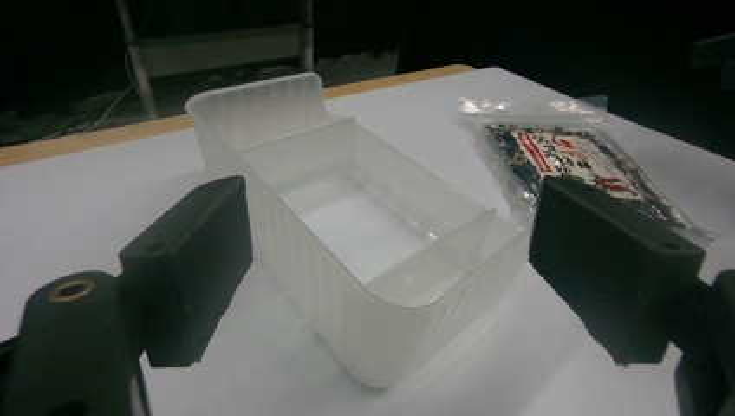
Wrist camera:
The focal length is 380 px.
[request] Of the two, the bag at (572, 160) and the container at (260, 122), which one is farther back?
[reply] The bag.
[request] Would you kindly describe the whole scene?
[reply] A translucent plastic bin with dividers sits empty on a white surface, seen between two black gripper fingers. To its right lies a clear bag with dark contents and a red and white label. The background beyond the table is mostly dark.
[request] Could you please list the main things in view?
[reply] Translucent plastic bin, clear plastic bag, white-topped table, black gripper fingers.
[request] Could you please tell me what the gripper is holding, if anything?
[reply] The gripper is open and doesn't appear to be holding anything.
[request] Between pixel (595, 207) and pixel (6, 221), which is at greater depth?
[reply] Pixel (6, 221).
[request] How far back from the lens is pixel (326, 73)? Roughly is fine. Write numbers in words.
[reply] Ninety-three inches.
